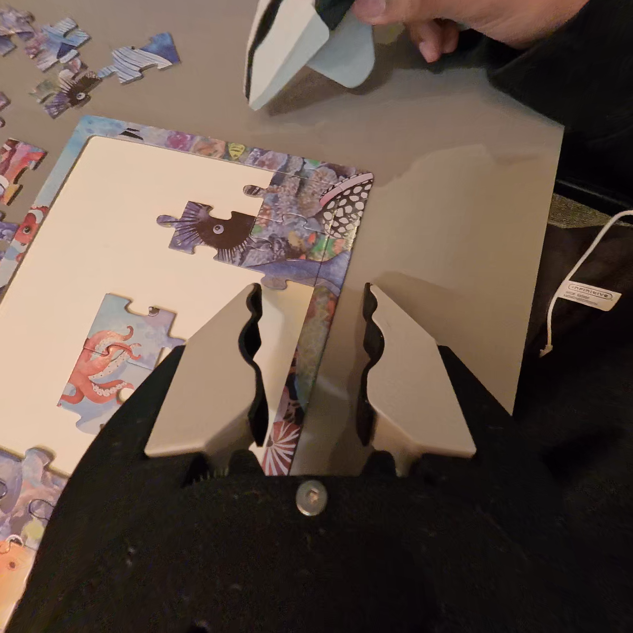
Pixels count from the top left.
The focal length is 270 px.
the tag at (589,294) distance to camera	0.173 m
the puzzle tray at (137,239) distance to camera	0.169 m
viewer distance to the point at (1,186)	0.186 m
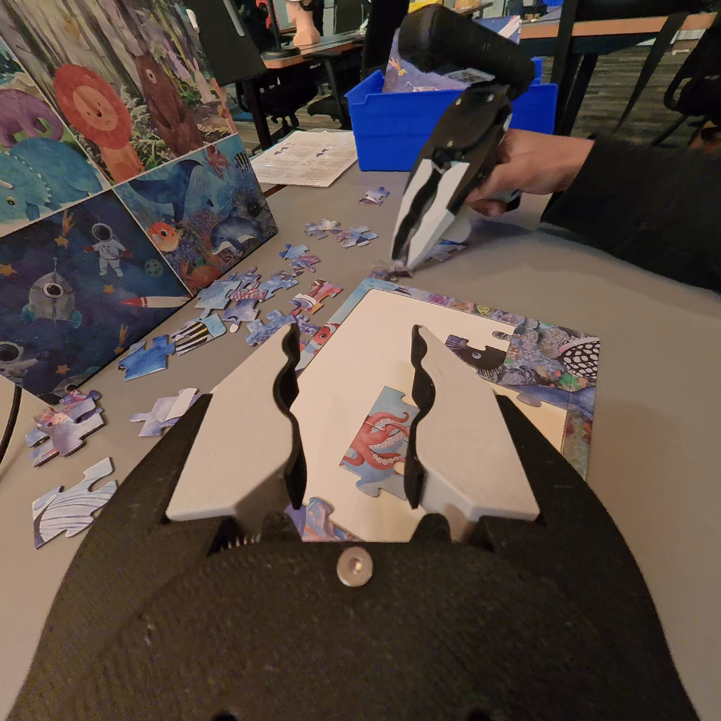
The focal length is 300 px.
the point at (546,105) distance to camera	0.393 m
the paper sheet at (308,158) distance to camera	0.589 m
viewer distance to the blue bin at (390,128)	0.460 m
